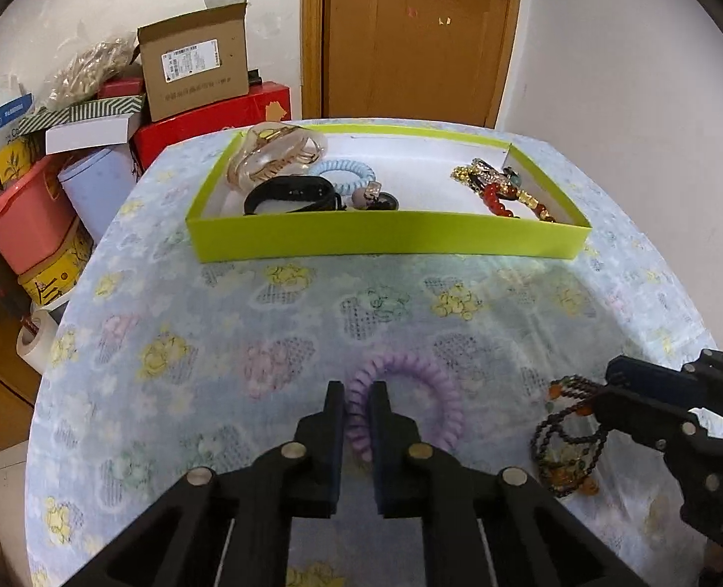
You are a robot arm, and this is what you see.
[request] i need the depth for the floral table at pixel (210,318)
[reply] 14.8 cm
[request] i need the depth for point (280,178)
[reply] 20.9 cm
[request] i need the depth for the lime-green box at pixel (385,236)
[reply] 17.5 cm
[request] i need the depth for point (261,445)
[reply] 10.9 cm
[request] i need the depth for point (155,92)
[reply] 45.8 cm
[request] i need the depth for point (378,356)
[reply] 13.8 cm
